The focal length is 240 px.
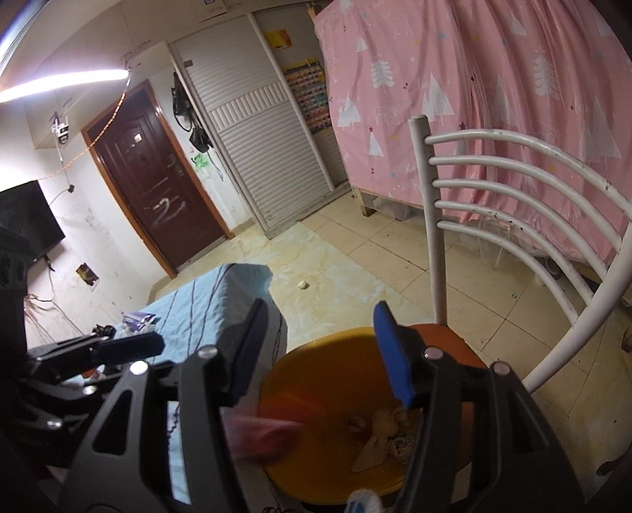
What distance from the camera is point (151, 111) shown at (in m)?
1.737

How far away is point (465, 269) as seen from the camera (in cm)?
105.4

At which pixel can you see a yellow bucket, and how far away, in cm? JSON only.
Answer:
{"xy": [316, 356], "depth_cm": 32.1}

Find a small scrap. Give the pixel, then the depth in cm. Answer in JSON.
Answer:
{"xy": [303, 284], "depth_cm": 148.6}

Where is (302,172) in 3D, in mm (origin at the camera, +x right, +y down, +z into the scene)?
(-155, -673, 2073)

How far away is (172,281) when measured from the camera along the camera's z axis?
2.360 meters

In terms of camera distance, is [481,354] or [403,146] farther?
[403,146]

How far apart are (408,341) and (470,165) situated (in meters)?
1.014

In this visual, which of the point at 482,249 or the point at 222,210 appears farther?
the point at 222,210

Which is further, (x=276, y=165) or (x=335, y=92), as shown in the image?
(x=276, y=165)

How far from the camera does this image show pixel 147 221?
2.131 metres

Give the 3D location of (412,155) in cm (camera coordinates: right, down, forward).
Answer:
(46.4, -47.0, 109.5)

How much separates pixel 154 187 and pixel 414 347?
2.743 m

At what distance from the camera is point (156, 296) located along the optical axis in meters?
2.239

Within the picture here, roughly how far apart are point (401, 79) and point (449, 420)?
4.177ft

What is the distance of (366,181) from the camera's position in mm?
1502

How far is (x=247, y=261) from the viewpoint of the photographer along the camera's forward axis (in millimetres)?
2012

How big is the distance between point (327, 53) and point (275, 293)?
5.277 ft

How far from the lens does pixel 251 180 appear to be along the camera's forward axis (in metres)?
1.901
